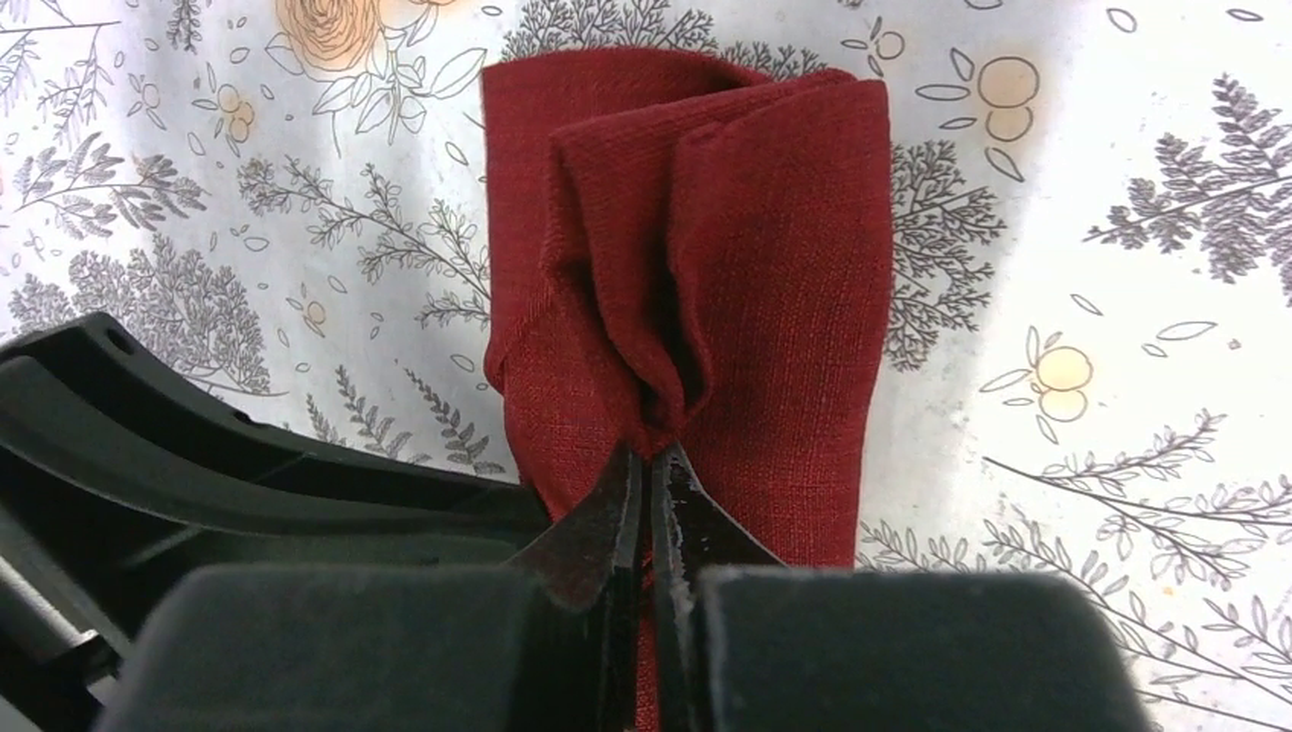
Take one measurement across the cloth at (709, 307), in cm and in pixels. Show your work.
Physical size: about 9.5 cm
Edge pixels: (492, 307), (887, 307)
Size in the image = 887 - 492 = 395 px
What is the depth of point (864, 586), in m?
0.03
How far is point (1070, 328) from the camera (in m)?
0.14
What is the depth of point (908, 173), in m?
0.14
